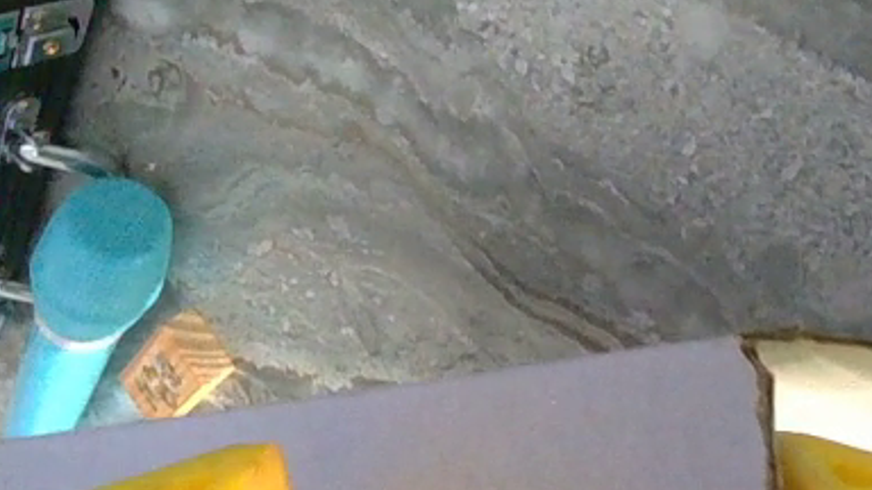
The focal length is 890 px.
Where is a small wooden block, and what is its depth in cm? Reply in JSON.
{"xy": [185, 361], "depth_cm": 33.1}
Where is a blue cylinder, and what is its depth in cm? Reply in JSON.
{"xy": [101, 259], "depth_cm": 29.4}
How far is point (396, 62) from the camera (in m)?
0.24
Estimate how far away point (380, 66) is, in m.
0.24
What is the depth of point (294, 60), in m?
0.26
